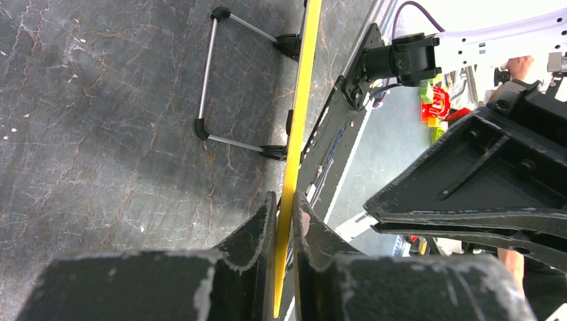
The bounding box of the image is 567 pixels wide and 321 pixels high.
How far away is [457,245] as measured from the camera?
0.976 meters

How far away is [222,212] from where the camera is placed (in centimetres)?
36.1

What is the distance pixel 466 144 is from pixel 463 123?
14 millimetres

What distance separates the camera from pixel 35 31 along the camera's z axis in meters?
0.221

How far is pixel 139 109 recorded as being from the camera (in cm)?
28.0

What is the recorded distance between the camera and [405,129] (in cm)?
78.7

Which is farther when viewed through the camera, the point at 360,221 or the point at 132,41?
the point at 132,41

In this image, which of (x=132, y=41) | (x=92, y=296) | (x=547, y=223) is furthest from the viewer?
(x=132, y=41)

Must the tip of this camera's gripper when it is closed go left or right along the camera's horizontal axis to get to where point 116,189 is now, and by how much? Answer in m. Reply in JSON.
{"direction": "left", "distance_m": 0.159}

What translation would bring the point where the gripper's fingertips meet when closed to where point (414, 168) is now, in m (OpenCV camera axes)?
(0.072, -0.015, 0.012)

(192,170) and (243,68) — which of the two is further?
(243,68)

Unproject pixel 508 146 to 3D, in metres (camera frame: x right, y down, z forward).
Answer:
(0.115, -0.008, 0.149)

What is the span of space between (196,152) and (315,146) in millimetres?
225

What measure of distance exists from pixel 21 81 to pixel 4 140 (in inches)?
1.81

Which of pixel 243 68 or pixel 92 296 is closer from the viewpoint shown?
pixel 92 296

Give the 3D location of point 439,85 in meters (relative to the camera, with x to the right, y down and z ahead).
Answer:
(0.490, -0.247, 0.929)

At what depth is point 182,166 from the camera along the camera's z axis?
12.48 inches

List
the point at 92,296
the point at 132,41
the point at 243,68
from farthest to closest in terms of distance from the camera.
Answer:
the point at 243,68
the point at 132,41
the point at 92,296

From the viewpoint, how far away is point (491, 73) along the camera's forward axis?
129.9 centimetres

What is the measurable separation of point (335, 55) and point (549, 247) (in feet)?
1.481

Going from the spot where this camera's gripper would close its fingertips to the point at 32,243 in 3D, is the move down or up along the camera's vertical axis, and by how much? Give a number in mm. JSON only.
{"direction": "down", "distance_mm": 46}

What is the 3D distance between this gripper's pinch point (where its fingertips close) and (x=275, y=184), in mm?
280

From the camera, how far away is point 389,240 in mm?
753

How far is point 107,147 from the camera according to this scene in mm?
262

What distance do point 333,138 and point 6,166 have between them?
435mm

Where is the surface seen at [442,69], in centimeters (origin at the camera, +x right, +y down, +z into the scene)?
(26.2, -15.5, 48.5)

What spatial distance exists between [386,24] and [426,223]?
634 millimetres
